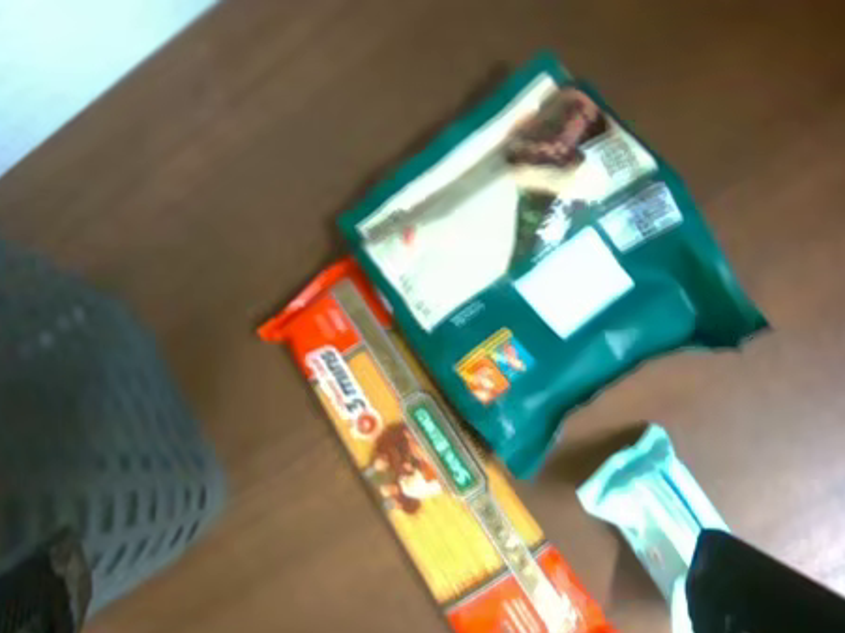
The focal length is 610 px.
the teal packet at (x=538, y=253) offset from gripper (L/R) (m; count right as positive):
0.09
forward reach from the gripper tips to the teal packet at (x=538, y=253) (m):
0.30
